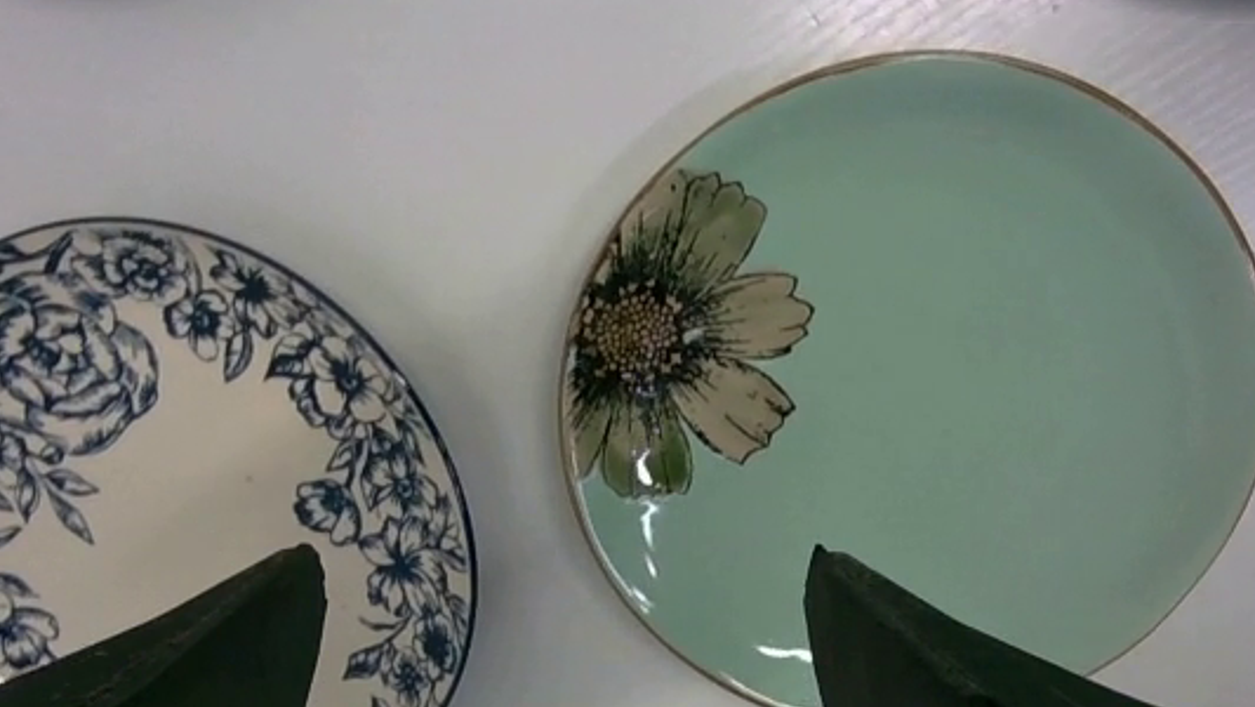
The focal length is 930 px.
I'd like to know the width of the flower at (669,326). Answer in mm. Number only. 62
How long is the flower at (669,326), as best you can tell? Answer in mm. Number only. 96
Camera distance of the blue-white floral plate? Answer in mm. Number only. 309
